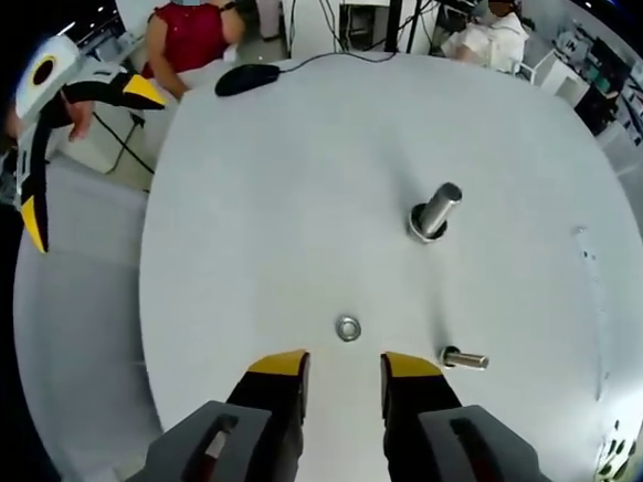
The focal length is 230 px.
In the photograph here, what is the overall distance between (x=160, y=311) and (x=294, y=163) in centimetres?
21.3

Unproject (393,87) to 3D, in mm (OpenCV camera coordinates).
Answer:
(108, -241, 297)

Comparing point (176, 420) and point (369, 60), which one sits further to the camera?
point (369, 60)

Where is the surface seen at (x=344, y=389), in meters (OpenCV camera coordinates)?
(0.017, 0.119, 0.161)

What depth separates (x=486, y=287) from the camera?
18.1 cm

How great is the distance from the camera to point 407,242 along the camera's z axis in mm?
203

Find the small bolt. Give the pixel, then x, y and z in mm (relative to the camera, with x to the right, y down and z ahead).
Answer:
(462, 359), at (102, 86, 132)

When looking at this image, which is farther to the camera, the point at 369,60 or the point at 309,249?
the point at 369,60

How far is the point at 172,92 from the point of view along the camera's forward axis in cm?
65.1

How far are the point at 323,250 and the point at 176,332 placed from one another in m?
0.166

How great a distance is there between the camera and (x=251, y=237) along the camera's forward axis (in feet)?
0.705

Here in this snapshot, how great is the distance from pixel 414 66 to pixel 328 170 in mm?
326

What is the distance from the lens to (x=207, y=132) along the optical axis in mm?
282

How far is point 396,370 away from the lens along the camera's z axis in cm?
8.1

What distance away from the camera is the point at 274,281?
19.8 cm

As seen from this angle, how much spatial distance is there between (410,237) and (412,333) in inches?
3.38

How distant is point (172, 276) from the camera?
206 millimetres

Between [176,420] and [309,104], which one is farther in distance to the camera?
[309,104]

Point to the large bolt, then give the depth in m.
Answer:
(434, 212), 0.162 m
